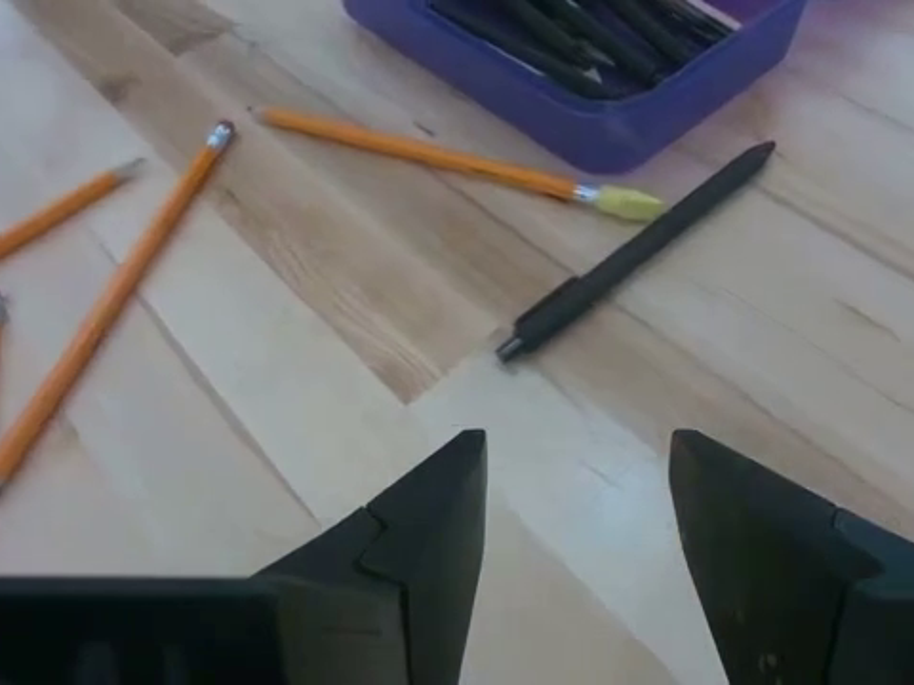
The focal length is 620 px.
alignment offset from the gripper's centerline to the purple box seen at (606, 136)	Right: 1 in; up: 2 in
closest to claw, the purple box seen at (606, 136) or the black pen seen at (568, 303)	The black pen
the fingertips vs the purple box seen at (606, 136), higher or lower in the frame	Lower
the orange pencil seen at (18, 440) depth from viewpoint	8 in
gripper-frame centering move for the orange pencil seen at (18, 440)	Left: 7 in; down: 2 in
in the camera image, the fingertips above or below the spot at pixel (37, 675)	Above
